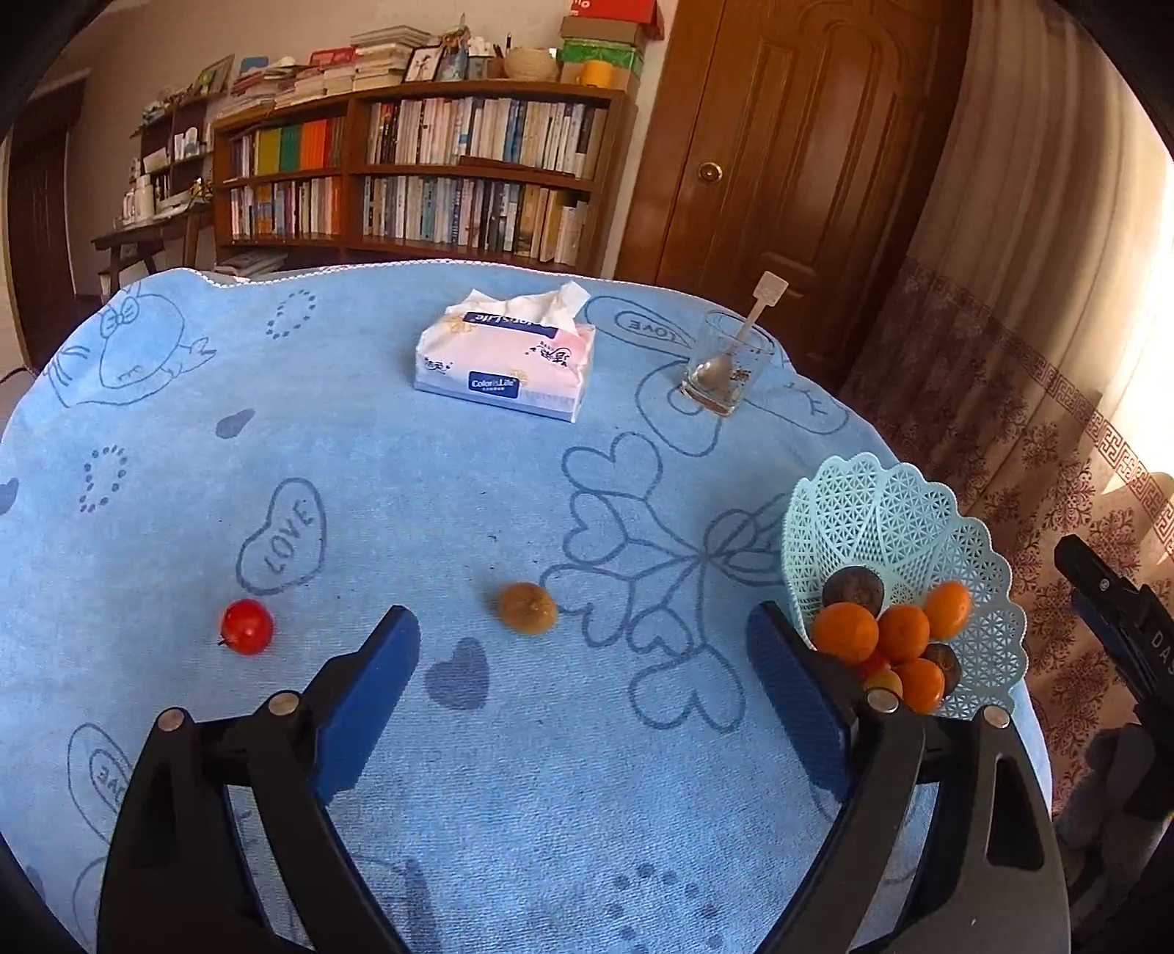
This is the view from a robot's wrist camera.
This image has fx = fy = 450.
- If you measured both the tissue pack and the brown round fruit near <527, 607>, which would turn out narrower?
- the brown round fruit
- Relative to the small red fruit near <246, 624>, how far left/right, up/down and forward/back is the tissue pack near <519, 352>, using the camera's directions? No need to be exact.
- right by 110 mm, up by 157 mm and forward by 149 mm
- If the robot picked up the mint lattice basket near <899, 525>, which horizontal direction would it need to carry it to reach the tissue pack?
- left
